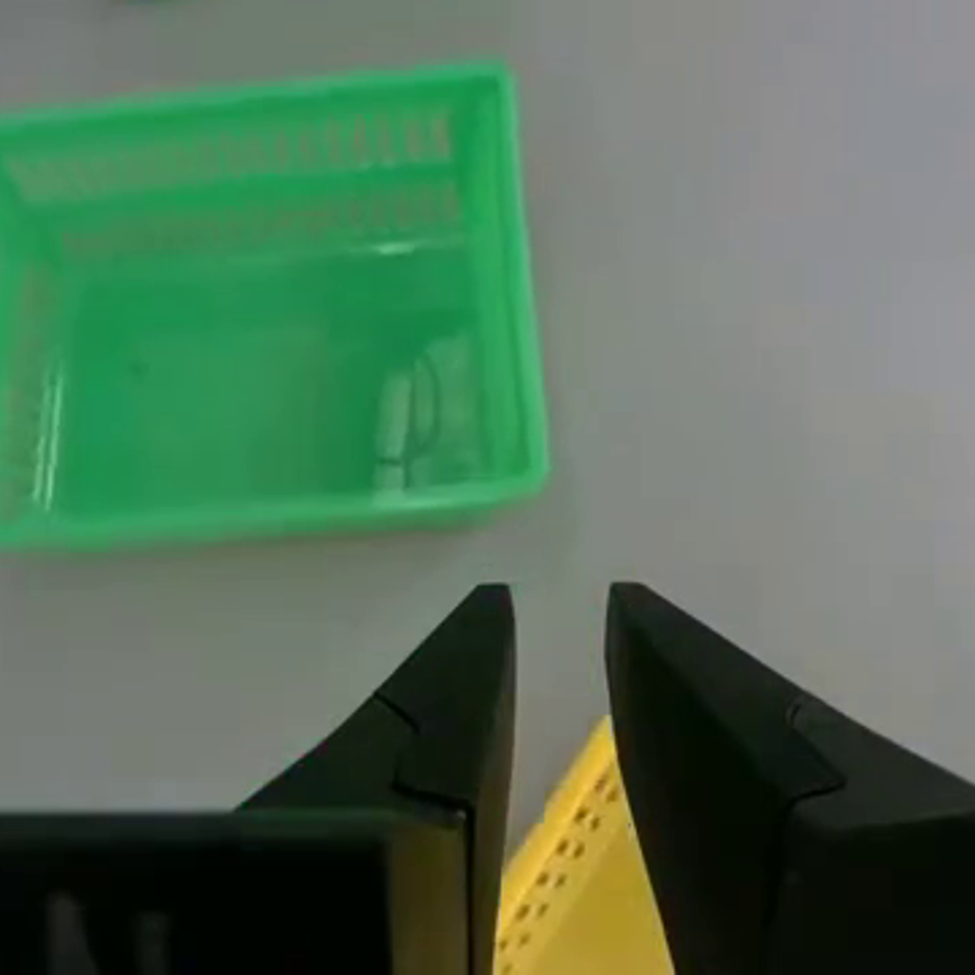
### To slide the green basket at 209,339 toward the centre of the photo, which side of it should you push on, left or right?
left

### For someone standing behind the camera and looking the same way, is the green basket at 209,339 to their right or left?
left

